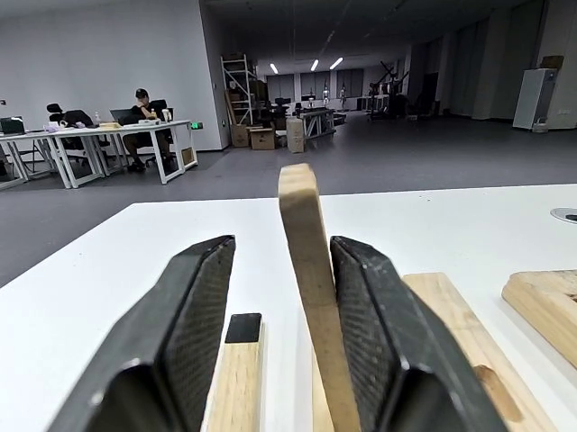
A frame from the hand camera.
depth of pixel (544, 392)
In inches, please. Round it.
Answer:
It's 6 in away.
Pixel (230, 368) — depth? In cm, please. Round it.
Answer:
About 17 cm from the camera.
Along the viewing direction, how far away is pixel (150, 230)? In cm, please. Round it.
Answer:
It's about 40 cm away.
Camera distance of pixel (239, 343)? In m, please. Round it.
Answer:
Close to 0.19 m.
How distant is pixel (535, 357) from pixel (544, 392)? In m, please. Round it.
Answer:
I get 0.03 m.
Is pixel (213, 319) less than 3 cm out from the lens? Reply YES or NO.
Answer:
NO
